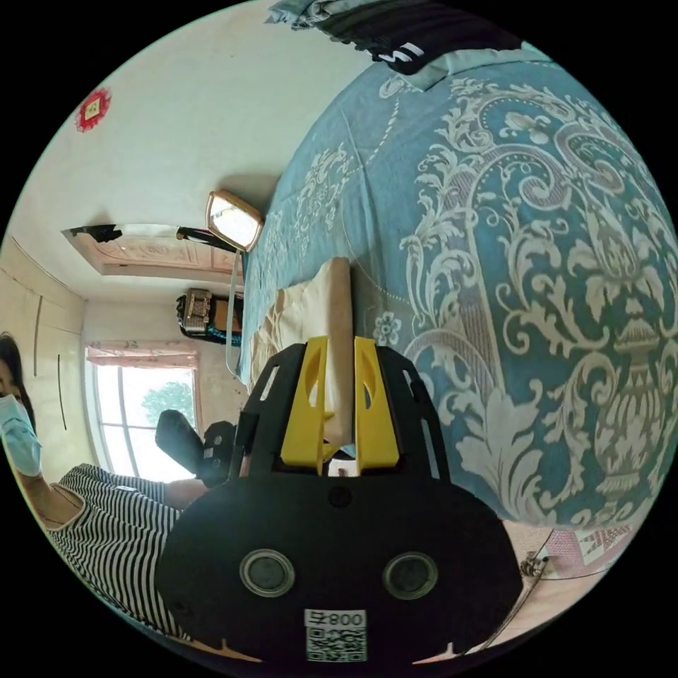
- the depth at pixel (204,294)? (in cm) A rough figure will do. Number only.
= 232
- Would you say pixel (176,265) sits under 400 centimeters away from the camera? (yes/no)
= Yes.
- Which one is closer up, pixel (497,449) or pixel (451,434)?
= pixel (497,449)
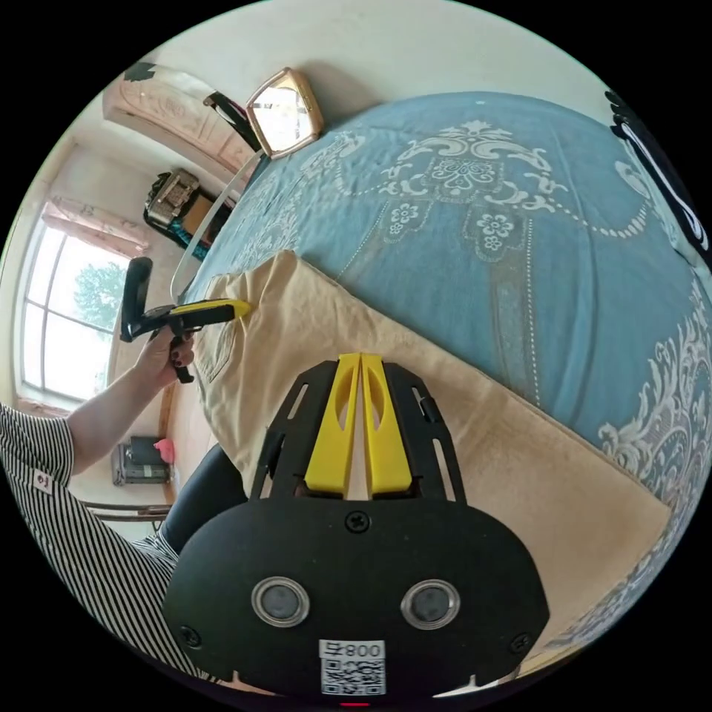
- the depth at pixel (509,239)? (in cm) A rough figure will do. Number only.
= 17
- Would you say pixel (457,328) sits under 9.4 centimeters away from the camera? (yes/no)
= No.
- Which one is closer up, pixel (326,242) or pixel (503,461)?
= pixel (503,461)
